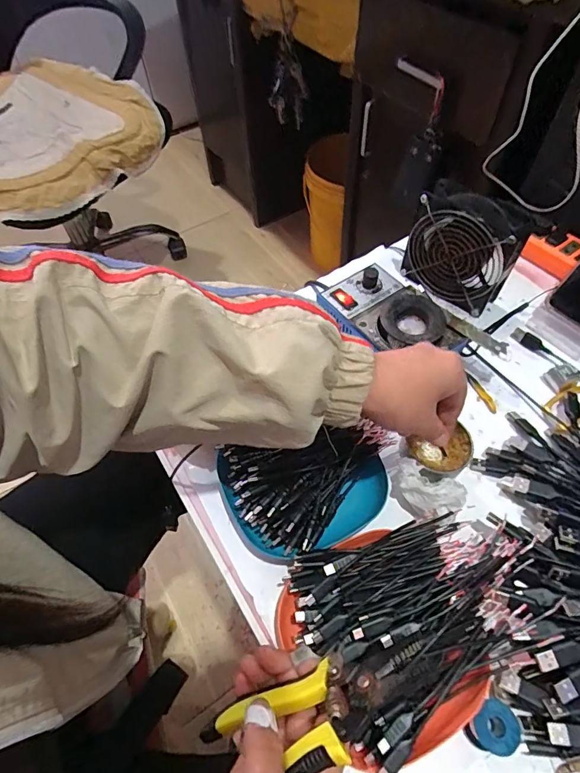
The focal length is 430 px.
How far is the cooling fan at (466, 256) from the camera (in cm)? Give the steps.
Endpoints: (489, 197), (436, 297)
True size ≈ 13.3 cm
Apparent size = sqrt((489 - 436)^2 + (297 - 197)^2) = 113 px
Depth = focal length * true size / apparent size = 430 * 13.3 / 113 = 50.6 cm
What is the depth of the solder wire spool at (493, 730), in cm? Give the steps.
Endpoints: (475, 715), (518, 748)
True size ≈ 3.8 cm
Apparent size = sqrt((518 - 475)^2 + (748 - 715)^2) = 54 px
Depth = focal length * true size / apparent size = 430 * 3.8 / 54 = 30.3 cm
